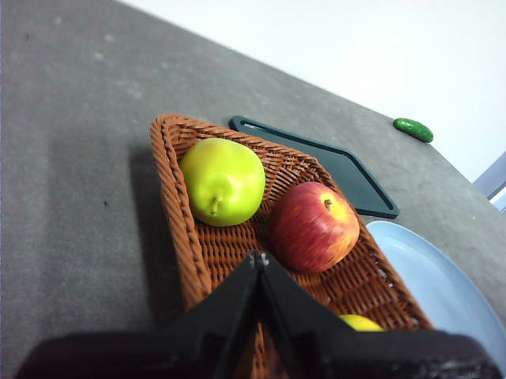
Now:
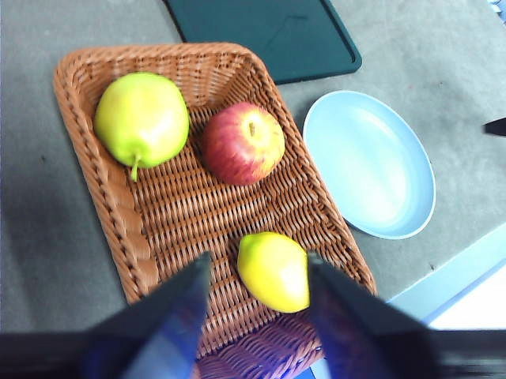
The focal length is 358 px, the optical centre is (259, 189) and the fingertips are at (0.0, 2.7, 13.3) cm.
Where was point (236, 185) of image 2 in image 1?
[298, 273]
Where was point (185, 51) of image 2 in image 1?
[260, 143]
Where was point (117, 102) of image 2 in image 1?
[208, 149]
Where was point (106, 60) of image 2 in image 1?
[195, 127]
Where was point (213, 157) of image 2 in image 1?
[287, 225]
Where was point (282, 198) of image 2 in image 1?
[352, 298]
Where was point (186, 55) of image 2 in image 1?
[261, 146]
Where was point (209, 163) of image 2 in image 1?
[277, 236]
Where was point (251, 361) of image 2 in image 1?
out of view
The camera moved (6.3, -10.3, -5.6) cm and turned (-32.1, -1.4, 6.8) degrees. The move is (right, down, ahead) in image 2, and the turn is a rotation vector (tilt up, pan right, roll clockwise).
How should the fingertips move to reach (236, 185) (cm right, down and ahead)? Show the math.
Match in image 1: (298, 273)
Lens distortion: small
Corrected for the turn = (298, 273) rotated by (32.1, 1.4, -6.8) degrees = (306, 61)
Shift in y = 61 − 185 = -124 px
Pixels from centre = 61 − 189 = -128 px
Depth = (focal length × move down − pixels from centre × move ahead) / shift = (358 × (-10.3) − (-128) × (-5.6)) / (-124) = (-3687.4 − 716.8) / (-124) = -4404.2 / (-124) = 35.5 cm
Right of the camera = (x − centre x) × depth / focal length = (236 − 259) × 35.5 / 358 = -2.3 cm
Down from the camera = (y − centre y) × depth / focal length = (185 − 189) × 35.5 / 358 = -0.4 cm
Offset = (right, down, depth) − fingertips = (-2.3, -0.4, 35.5) − (0.0, 2.7, 13.3) = (-2.3, -3.1, 22.2) cm
If I closed now, would that point be between the fingertips? no
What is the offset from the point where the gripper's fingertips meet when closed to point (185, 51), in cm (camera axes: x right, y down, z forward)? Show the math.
Match in image 1: (260, 143)
Lens distortion: small
Corrected for the turn = (260, 143) rotated by (32.1, 1.4, -6.8) degrees = (249, -105)
Shift in y = -105 − 51 = -156 px
Pixels from centre = -105 − 189 = -294 px
Depth = (focal length × move down − pixels from centre × move ahead) / shift = (358 × (-10.3) − (-294) × (-5.6)) / (-156) = (-3687.4 − 1646.4) / (-156) = -5333.8 / (-156) = 34.2 cm
Right of the camera = (x − centre x) × depth / focal length = (185 − 259) × 34.2 / 358 = -7.1 cm
Down from the camera = (y − centre y) × depth / focal length = (51 − 189) × 34.2 / 358 = -13.2 cm
Offset = (right, down, depth) − fingertips = (-7.1, -13.2, 34.2) − (0.0, 2.7, 13.3) = (-7.1, -15.9, 20.9) cm
If I closed now, would that point be between the fingertips? no
